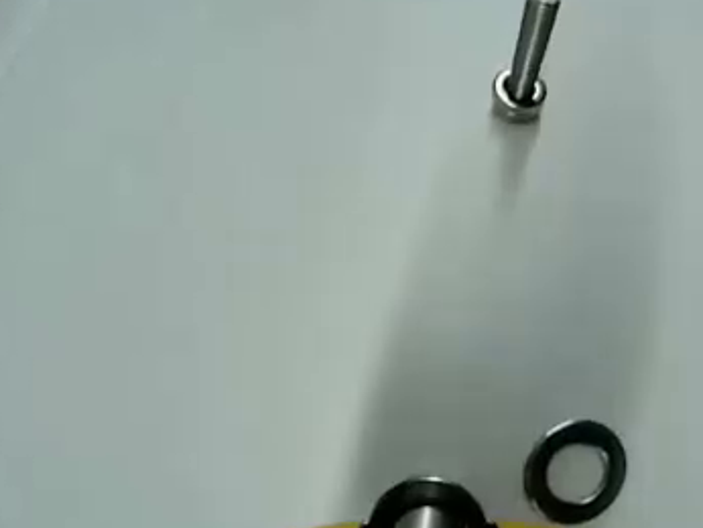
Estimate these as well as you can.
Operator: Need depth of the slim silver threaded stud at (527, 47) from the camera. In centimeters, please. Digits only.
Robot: 11.7
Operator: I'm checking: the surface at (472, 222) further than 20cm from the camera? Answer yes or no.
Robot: no
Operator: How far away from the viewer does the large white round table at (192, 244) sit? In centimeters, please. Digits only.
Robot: 16.9
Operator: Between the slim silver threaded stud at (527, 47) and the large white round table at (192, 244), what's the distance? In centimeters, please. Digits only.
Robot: 14.2
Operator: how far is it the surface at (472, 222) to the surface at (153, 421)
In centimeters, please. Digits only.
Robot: 14.6
